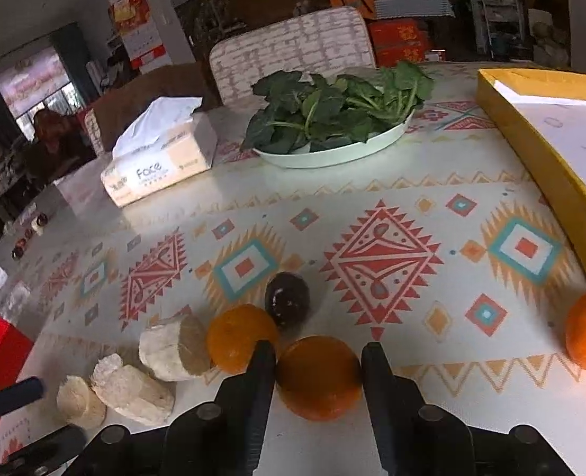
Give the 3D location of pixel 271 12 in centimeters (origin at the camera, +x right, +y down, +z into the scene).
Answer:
(-28.6, -260.2, 308.0)

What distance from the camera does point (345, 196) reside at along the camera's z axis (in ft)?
0.82

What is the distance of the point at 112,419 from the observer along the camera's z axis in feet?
0.53

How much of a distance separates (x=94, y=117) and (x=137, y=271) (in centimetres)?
92.6

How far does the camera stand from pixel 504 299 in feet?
0.47

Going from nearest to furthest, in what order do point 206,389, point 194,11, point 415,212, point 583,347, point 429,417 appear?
point 429,417 → point 583,347 → point 206,389 → point 415,212 → point 194,11

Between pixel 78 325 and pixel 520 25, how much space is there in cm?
405.6

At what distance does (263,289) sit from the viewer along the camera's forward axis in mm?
204

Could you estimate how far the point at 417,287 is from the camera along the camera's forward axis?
16.8cm

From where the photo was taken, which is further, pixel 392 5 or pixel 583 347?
pixel 392 5

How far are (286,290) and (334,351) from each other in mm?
57

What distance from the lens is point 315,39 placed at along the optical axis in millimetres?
707

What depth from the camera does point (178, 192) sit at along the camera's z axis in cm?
35.8

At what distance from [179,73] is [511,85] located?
82.4 cm

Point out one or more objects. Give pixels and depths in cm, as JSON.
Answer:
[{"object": "dark round fruit", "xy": [287, 298], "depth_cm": 16.1}, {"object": "yellow tray", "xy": [558, 165], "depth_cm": 14.6}, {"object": "orange", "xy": [318, 377], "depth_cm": 10.5}]

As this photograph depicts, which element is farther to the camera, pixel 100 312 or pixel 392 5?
pixel 392 5

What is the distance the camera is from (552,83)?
26.2 cm

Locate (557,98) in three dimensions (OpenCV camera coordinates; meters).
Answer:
(0.313, -0.180, 0.269)
